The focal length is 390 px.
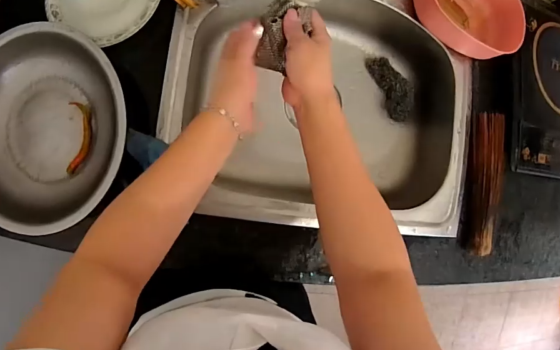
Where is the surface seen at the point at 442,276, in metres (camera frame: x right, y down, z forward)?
(0.294, 0.184, 0.634)

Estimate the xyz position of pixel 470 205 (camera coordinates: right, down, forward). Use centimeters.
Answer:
(33.3, 5.8, 61.2)

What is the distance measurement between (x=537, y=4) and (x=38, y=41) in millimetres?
898

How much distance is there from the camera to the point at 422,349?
296mm

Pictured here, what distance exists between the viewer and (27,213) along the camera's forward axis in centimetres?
46.7

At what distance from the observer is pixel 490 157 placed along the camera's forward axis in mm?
582

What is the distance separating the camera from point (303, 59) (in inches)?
14.92

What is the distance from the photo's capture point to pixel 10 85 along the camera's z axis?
0.49 metres

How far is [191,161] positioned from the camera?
360 mm

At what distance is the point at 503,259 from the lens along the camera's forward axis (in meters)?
0.66

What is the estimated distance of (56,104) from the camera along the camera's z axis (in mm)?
538

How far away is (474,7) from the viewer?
0.61 m

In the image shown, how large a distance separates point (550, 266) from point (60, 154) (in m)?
0.98

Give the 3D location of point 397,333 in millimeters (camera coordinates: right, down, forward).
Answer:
(106, 142, 313)
